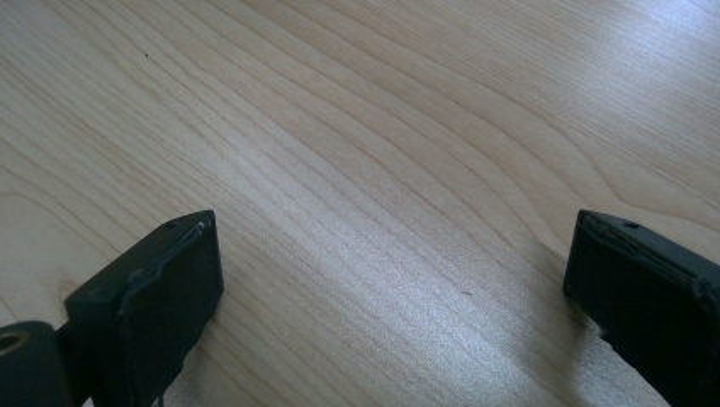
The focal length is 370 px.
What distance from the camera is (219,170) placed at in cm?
11.6

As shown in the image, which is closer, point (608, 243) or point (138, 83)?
point (608, 243)

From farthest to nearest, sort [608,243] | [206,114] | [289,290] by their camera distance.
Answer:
[206,114], [289,290], [608,243]

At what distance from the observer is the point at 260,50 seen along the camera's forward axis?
0.460ft

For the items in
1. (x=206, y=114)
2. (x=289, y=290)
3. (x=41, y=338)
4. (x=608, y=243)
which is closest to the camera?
(x=41, y=338)

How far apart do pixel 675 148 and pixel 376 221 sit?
0.100 meters

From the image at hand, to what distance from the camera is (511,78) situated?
132 mm

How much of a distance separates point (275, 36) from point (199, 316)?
11.1cm

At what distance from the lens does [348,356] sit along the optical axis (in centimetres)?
9.1

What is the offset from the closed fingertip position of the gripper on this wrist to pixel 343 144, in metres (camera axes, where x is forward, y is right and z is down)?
(0.007, -0.014, -0.025)

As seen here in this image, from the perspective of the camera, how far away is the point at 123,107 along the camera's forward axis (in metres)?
0.128

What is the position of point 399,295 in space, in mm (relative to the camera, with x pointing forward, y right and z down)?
(98, 11, 25)

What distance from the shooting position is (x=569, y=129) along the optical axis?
122mm

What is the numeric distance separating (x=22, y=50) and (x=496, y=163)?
181 millimetres

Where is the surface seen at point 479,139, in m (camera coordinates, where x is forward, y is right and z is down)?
(0.121, 0.039, -0.021)

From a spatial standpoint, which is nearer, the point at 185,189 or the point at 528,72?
the point at 185,189

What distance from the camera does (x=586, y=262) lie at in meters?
0.075

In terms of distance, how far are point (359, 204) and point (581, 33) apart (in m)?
0.114

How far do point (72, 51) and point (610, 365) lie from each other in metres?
0.205

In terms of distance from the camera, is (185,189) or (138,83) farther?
(138,83)

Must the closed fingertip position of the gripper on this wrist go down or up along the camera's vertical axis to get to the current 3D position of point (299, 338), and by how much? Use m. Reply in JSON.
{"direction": "down", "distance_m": 0.028}

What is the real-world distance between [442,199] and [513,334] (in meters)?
0.041

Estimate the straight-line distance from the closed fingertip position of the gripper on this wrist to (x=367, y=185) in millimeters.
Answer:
13

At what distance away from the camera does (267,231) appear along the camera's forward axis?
0.107m

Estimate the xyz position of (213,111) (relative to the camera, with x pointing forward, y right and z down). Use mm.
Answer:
(127, -50, -32)

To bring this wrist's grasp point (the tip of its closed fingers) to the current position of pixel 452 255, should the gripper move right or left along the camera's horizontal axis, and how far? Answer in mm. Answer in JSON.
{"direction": "right", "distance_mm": 17}

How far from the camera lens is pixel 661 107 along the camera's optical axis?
0.126 metres
